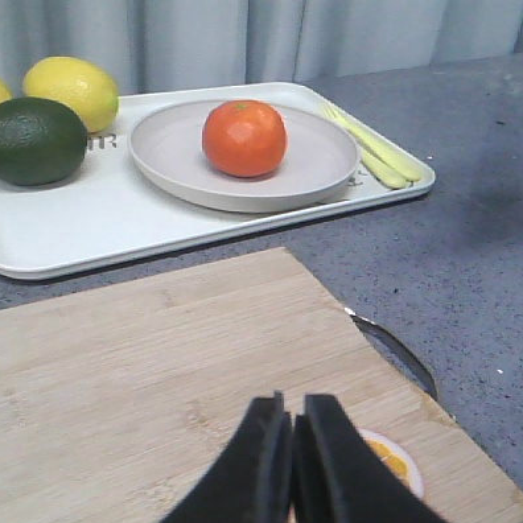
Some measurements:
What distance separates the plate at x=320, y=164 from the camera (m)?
Close to 0.599m.
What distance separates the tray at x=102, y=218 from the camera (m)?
Close to 0.487m.
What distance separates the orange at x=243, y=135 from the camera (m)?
Close to 0.520m.
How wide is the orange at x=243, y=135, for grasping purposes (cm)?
I'd say 6.8cm.
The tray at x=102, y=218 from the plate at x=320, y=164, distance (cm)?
21.2cm
